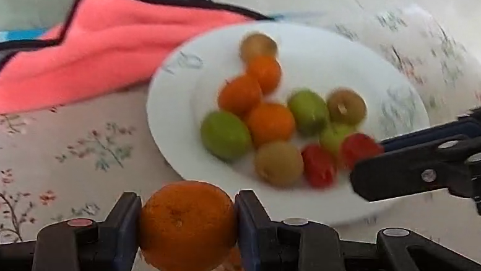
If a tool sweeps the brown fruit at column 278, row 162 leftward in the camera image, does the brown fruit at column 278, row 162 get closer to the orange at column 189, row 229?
yes
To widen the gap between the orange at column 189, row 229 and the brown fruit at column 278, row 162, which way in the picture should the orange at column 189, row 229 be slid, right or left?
left
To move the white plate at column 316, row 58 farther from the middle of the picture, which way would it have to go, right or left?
right
